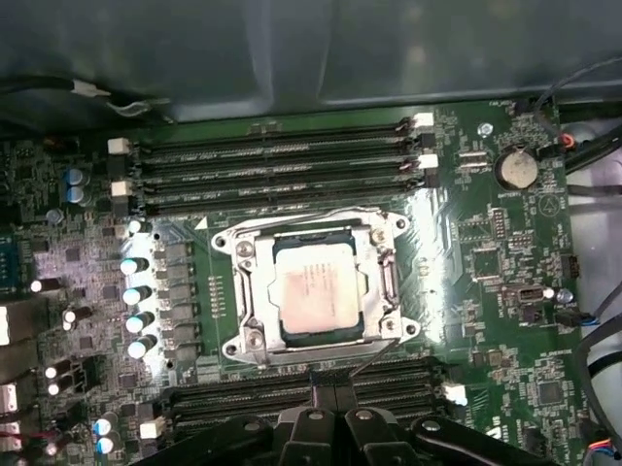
Is the gap between the camera and pixel (72,125) smaller than 0.1 metres? Write 1 for yes and 0 for no. -> 0
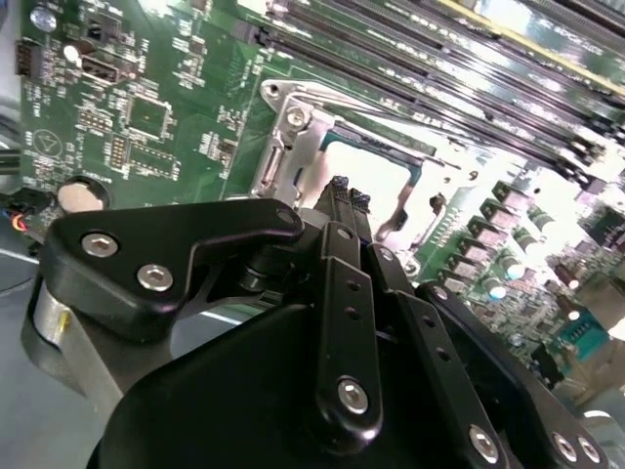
Is the gap between the camera and pixel (506,191) smaller than 0.08 metres? Write 1 for yes and 0 for no. -> 0
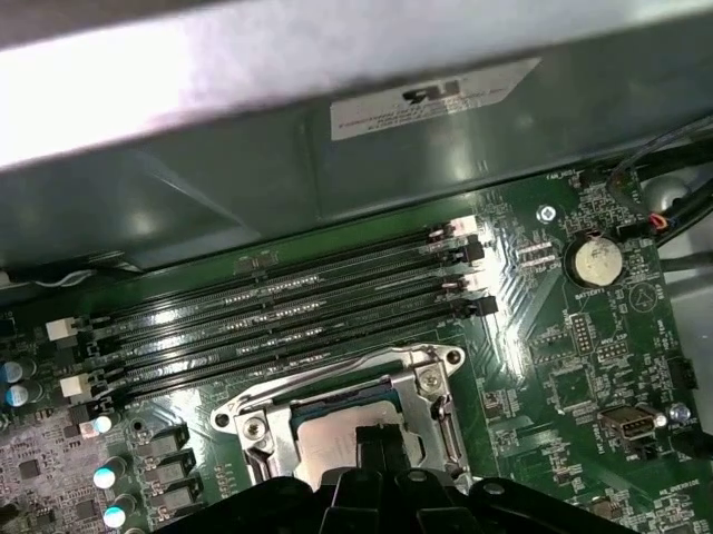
Is the gap between the camera and pixel (525,154) smaller than 0.06 metres? Write 1 for yes and 0 for no. -> 0
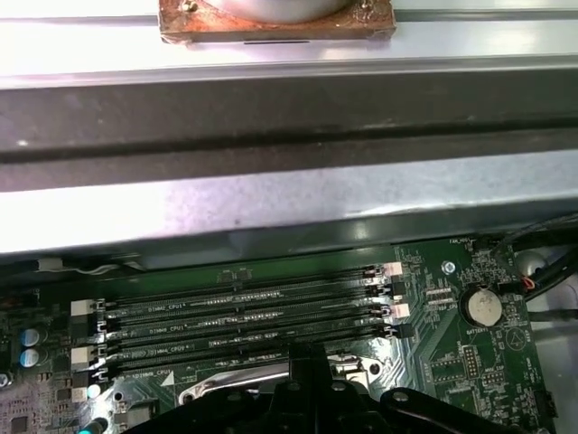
Is the gap between the camera and pixel (283,28) smaller than 0.5 metres? Write 1 for yes and 0 for no. -> 1
